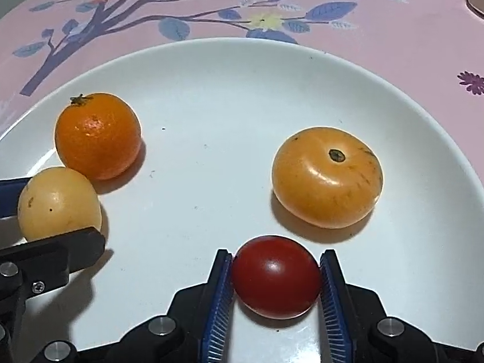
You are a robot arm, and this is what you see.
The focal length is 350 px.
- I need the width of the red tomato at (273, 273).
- Maybe 31 mm.
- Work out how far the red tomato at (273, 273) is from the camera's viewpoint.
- 110 mm from the camera.
